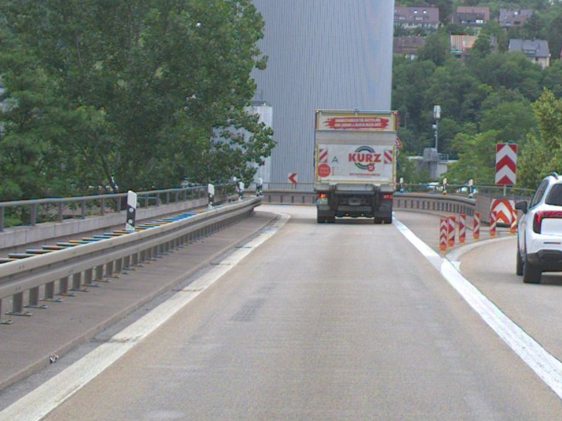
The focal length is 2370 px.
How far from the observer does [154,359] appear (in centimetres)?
2025

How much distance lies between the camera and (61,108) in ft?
254

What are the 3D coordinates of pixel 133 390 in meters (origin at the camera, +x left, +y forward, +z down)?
(1.07, 17.25, 1.30)

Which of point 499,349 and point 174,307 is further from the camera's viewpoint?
point 174,307

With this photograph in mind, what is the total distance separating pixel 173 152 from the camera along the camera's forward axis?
79.4 metres

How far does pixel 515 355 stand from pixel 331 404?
4963 millimetres

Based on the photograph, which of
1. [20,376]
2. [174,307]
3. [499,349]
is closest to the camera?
[20,376]

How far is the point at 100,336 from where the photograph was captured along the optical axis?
22043mm

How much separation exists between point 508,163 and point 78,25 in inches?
680

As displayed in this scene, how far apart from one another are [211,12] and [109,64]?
3.85 m

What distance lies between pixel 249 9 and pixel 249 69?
198cm

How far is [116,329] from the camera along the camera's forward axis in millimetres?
23193

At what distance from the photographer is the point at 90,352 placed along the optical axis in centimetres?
2074

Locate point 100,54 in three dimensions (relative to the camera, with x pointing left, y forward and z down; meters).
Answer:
(5.91, 77.90, -5.08)

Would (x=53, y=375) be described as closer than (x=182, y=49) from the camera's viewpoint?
Yes

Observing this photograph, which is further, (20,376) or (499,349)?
(499,349)

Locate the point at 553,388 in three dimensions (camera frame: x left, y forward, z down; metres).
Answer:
(-2.06, 17.86, 1.34)

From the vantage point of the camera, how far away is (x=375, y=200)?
2879 inches

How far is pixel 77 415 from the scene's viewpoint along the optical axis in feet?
50.5

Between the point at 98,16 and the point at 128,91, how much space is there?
105 inches

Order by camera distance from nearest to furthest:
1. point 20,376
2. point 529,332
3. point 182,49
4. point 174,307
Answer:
point 20,376 → point 529,332 → point 174,307 → point 182,49

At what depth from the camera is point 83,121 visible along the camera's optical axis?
7772 centimetres

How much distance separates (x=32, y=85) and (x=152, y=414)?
62.8 m
